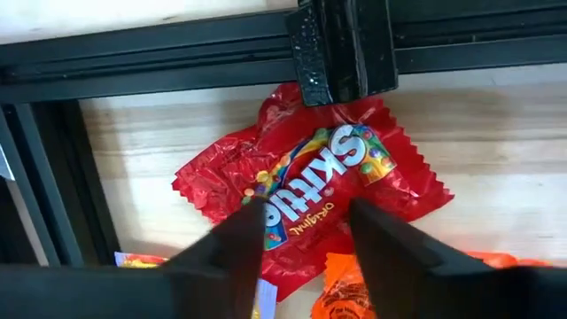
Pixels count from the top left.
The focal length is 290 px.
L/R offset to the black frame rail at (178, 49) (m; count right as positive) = -0.043
